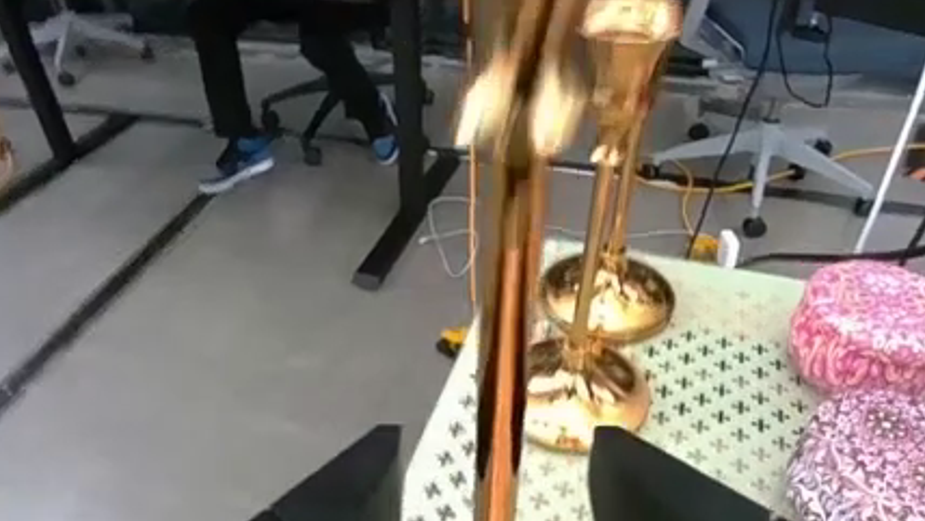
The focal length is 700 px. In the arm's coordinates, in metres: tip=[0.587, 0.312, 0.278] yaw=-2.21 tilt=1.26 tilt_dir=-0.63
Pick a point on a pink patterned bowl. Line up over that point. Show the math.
Pink patterned bowl: at (882, 323)
Where the gripper would land: below the image
Gap right in the image ≈ 0.165 m
Gap up in the image ≈ 0.145 m
Image right, in the arm's axes = (cos(yaw), sin(yaw)) = (cos(-2.21), sin(-2.21)) = (-0.597, -0.803)
Image up, in the arm's axes = (-sin(yaw), cos(yaw)) = (0.803, -0.597)
Move = gap right · image right + gap up · image up = 0.165 · (-0.597, -0.803) + 0.145 · (0.803, -0.597) = (0.018, -0.219) m
Target = tip + move = (0.587, 0.312) + (0.018, -0.219) = (0.605, 0.093) m
Distance to move = √(0.018² + (-0.219)²) = 0.220 m
Lined up already (within 0.02 m)? 0.220 ≥ 0.02, so no
